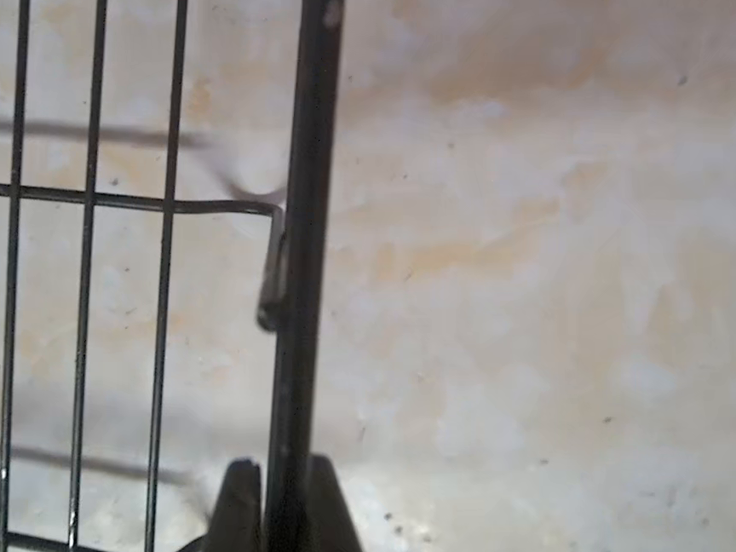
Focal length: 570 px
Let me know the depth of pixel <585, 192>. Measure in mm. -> about 188 mm
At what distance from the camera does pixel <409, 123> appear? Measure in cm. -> about 18.3 cm
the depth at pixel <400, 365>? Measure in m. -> about 0.199 m
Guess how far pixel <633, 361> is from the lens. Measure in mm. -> about 198 mm
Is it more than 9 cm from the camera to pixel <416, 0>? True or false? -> true
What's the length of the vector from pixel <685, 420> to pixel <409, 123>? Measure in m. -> about 0.119 m
